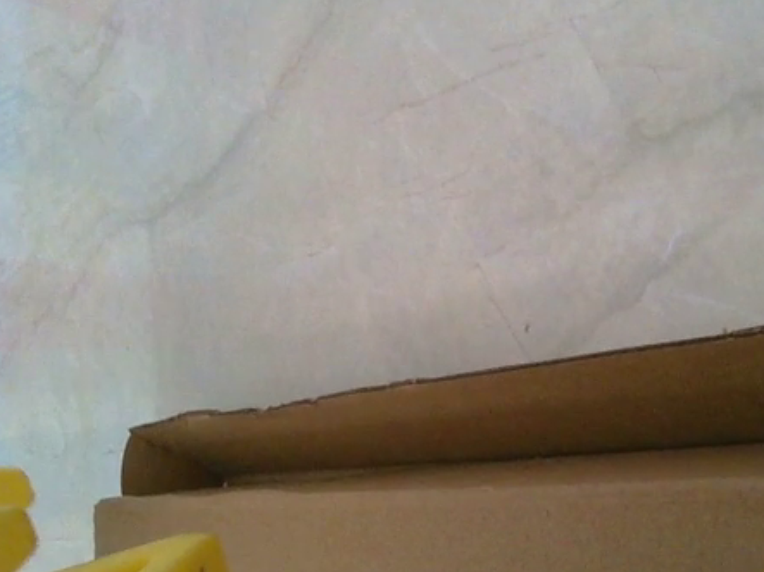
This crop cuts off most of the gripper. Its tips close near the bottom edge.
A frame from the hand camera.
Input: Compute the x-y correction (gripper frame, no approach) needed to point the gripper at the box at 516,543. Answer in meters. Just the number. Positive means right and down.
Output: (0.005, 0.027)
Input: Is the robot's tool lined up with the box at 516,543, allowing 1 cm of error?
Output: Nope
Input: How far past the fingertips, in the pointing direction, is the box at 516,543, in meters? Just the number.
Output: 0.031
